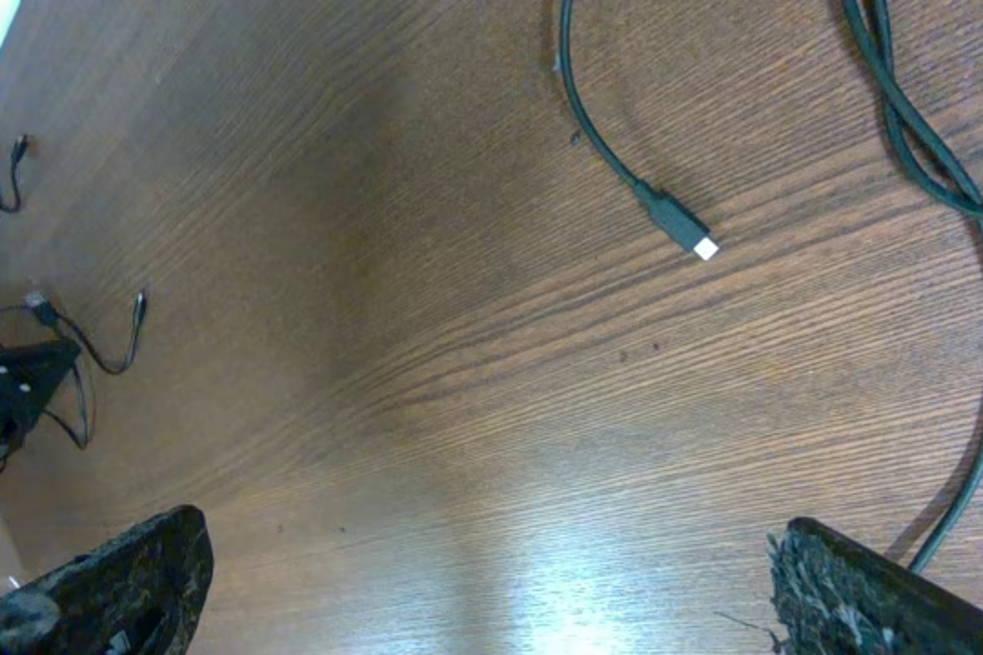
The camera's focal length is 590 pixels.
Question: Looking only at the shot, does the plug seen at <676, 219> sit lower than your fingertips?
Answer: No

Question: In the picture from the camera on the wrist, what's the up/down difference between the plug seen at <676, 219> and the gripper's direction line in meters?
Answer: up by 0.013

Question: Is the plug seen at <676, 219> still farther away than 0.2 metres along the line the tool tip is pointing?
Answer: No

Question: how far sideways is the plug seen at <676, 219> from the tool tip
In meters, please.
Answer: right by 0.069

